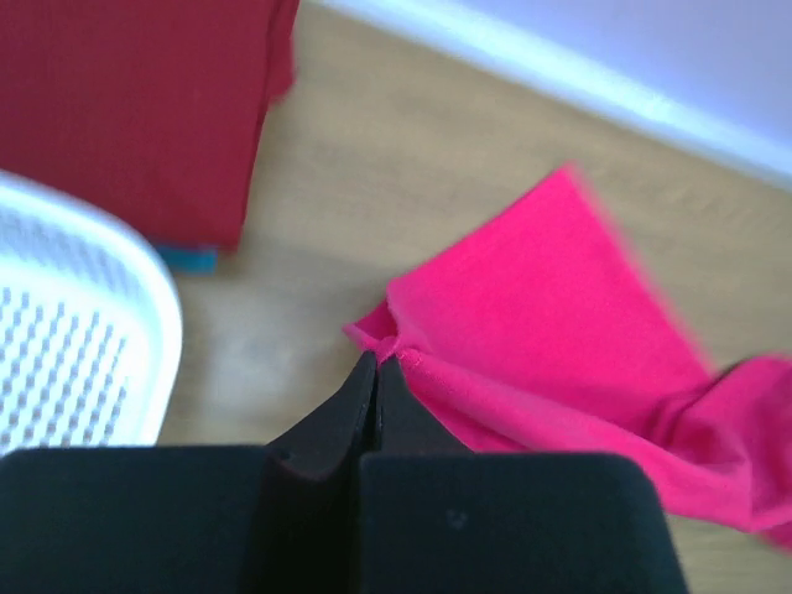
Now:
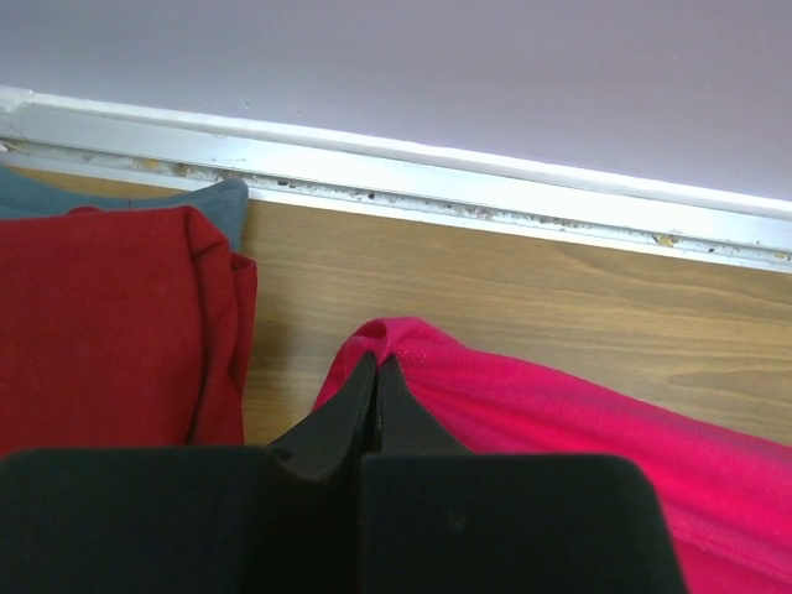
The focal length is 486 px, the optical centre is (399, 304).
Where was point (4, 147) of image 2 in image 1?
out of view
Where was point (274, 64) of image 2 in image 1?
out of view
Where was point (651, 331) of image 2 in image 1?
[495, 129]
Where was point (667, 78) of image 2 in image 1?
out of view
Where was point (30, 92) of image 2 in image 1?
out of view
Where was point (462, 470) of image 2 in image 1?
on the gripper
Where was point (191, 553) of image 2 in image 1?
on the gripper
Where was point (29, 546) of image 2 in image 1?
on the gripper
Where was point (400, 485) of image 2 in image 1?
on the gripper
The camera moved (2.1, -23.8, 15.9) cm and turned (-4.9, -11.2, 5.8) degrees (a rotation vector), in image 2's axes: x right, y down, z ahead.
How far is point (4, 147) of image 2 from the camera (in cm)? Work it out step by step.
Match in image 1: out of view, so can't triangulate
Depth ≈ 26.9 cm
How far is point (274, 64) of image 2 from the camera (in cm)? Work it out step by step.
Match in image 1: out of view, so can't triangulate
Depth ≈ 22.6 cm
